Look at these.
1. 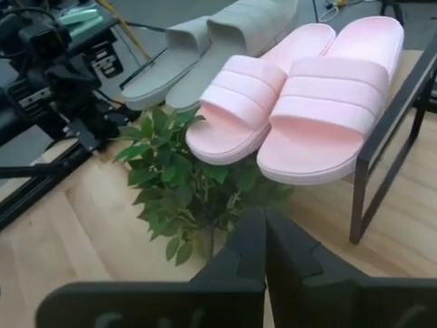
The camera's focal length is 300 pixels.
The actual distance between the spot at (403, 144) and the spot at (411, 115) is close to 6.4 cm.
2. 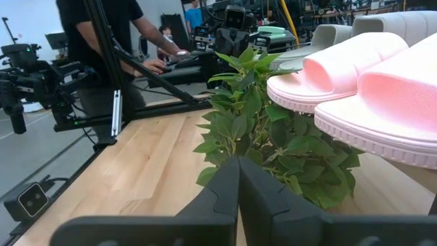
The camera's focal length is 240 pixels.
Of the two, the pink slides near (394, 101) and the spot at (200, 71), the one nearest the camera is the pink slides near (394, 101).
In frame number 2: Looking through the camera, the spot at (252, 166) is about 9.1 cm away.
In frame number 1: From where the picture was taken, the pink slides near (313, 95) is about 27.4 cm away.
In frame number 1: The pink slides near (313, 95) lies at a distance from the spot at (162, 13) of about 404.7 cm.
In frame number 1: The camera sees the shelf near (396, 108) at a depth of 25.3 cm.
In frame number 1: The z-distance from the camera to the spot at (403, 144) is 42.6 cm.
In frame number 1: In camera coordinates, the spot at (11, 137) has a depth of 95.7 cm.
